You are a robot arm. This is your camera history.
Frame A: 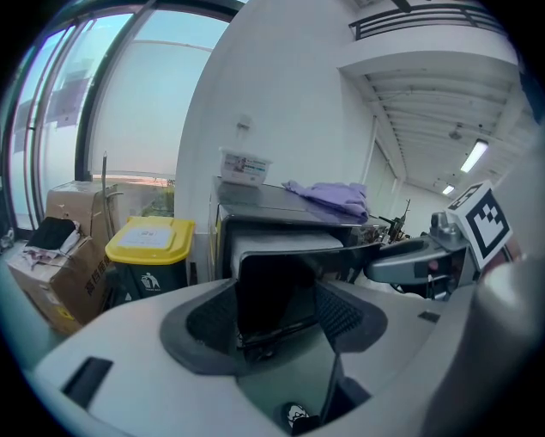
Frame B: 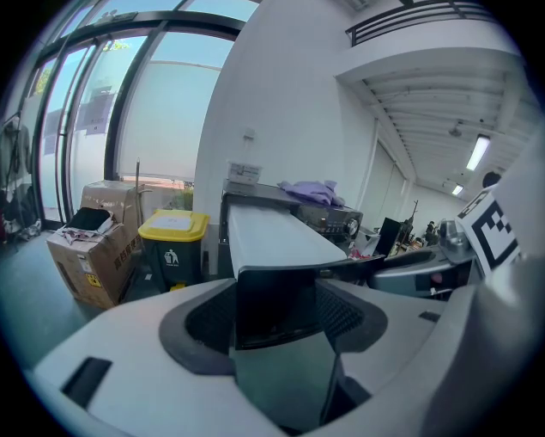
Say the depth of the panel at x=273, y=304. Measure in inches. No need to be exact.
Close to 4 inches.

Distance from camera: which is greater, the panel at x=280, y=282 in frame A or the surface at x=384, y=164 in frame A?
The surface at x=384, y=164 in frame A is deeper.

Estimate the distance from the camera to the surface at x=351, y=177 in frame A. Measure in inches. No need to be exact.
The surface at x=351, y=177 in frame A sits about 63 inches away.

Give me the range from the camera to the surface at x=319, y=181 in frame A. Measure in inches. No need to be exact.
Looks like 50 inches.

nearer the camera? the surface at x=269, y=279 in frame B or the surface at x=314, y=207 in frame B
The surface at x=269, y=279 in frame B is nearer the lens.

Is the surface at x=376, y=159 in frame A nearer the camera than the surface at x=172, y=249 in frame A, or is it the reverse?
That's the surface at x=172, y=249 in frame A.

